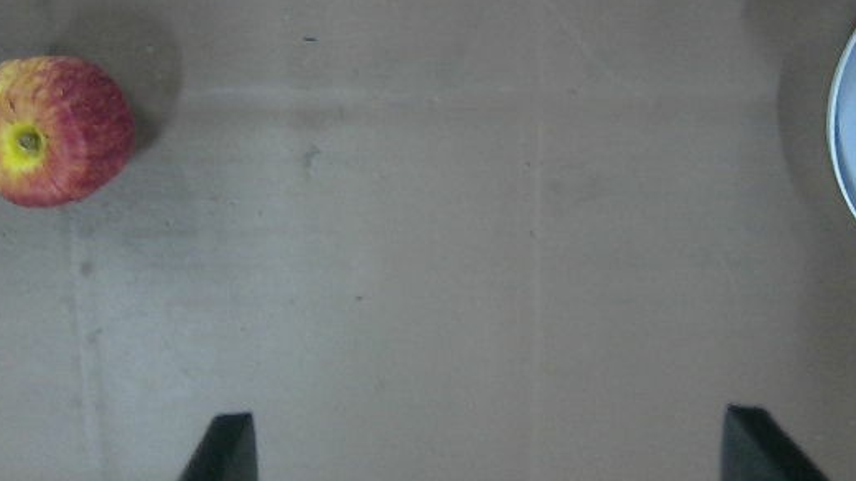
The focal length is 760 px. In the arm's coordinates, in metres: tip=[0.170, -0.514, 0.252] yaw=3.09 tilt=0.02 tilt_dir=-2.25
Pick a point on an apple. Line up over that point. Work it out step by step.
Apple: pixel (50, 119)
Where the gripper would land: (449, 219)
Error right in the picture ≈ -0.178 m
Error up in the picture ≈ 0.060 m
Picture right, in the arm's axes = (cos(yaw), sin(yaw)) = (cos(3.09), sin(3.09)) = (-0.999, 0.052)
Picture up, in the arm's axes = (-sin(yaw), cos(yaw)) = (-0.052, -0.999)
Move = error right · picture right + error up · picture up = -0.178 · (-0.999, 0.052) + 0.060 · (-0.052, -0.999) = (0.175, -0.069) m
Goal = tip + move = (0.170, -0.514) + (0.175, -0.069) = (0.345, -0.583) m
Distance to move = √(0.175² + (-0.069)²) = 0.188 m
Lined up to begin with (within 0.02 m)? 0.188 ≥ 0.02, so no
